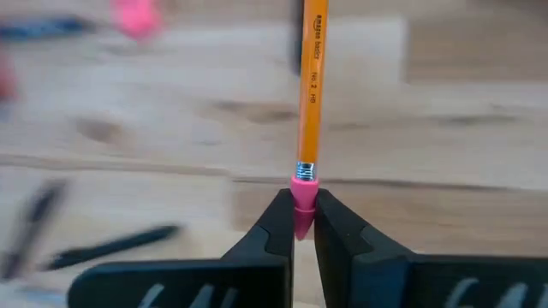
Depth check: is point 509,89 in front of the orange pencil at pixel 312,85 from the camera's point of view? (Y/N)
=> N
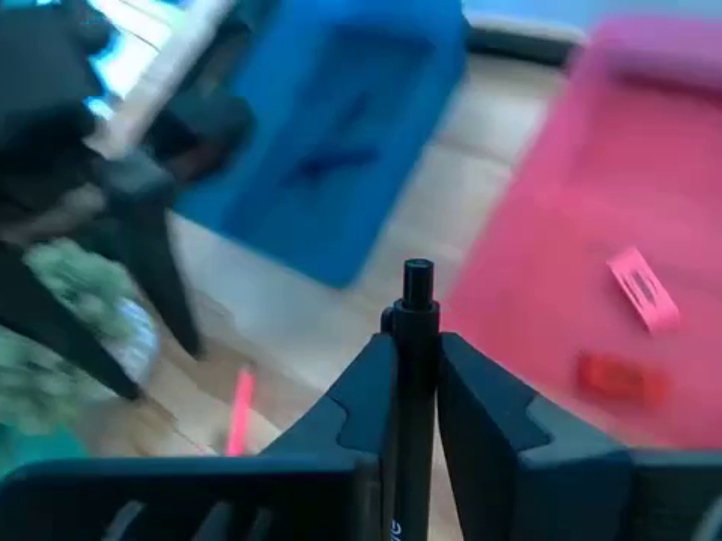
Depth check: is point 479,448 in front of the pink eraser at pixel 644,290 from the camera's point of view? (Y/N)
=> Y
